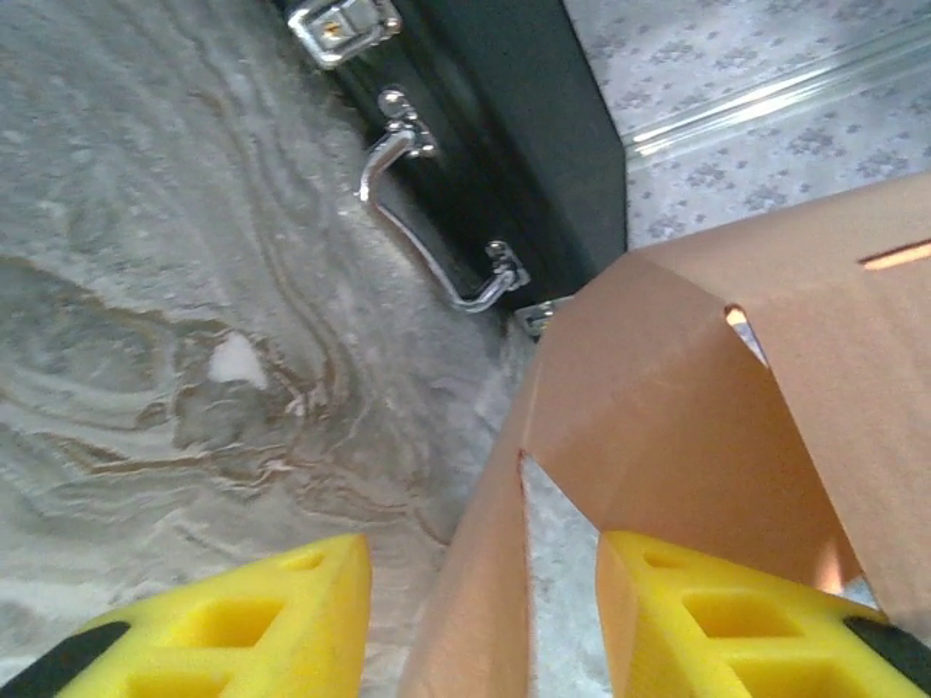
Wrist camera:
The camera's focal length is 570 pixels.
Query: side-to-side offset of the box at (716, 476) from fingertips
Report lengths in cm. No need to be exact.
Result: right: 4
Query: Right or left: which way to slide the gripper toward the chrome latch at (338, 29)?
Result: left
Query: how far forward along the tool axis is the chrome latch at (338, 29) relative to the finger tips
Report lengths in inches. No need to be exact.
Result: 7
